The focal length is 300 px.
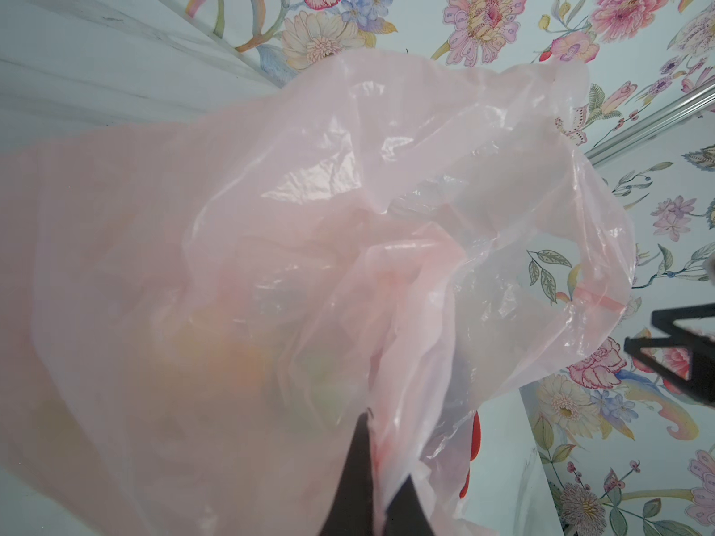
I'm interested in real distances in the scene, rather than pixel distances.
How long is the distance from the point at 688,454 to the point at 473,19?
844 mm

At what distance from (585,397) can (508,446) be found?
0.258 meters

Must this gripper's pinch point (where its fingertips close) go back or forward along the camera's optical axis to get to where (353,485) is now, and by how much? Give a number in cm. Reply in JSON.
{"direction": "back", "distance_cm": 2.2}

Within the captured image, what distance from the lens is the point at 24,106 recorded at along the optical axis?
25.3 cm

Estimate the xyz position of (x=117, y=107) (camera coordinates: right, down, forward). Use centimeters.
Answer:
(-23.3, -14.7, 30.5)

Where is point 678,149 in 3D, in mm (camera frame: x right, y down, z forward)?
(740, -254, 637)

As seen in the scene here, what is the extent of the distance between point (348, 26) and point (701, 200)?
794 mm

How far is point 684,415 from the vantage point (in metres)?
0.548

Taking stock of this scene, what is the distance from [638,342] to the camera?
1.056 ft

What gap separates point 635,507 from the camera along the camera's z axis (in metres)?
0.572

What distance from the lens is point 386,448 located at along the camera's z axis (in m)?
0.078

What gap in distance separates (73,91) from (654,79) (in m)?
0.970

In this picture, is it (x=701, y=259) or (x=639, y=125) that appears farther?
(x=639, y=125)

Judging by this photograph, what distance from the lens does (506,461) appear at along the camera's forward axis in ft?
1.778

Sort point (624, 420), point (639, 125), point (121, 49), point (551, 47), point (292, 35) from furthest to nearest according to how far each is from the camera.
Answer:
point (639, 125) → point (624, 420) → point (551, 47) → point (292, 35) → point (121, 49)

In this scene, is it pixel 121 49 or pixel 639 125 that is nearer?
pixel 121 49

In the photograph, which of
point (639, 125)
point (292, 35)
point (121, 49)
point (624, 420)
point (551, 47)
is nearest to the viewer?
point (121, 49)

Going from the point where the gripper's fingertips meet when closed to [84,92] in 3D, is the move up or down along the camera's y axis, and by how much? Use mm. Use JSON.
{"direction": "up", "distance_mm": 200}

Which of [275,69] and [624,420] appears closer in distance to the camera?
[275,69]

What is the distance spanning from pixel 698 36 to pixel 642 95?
0.114m

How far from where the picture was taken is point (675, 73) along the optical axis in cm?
58.2

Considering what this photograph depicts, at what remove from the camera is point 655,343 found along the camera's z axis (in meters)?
0.313

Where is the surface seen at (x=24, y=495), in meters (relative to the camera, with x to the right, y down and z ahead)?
(-0.186, 0.120, 0.184)

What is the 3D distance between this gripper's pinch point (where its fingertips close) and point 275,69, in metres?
0.578

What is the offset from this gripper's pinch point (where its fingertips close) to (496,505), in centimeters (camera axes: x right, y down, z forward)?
(21.7, 30.5, 37.4)

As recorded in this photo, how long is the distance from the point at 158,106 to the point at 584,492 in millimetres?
992

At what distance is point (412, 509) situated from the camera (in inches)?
2.46
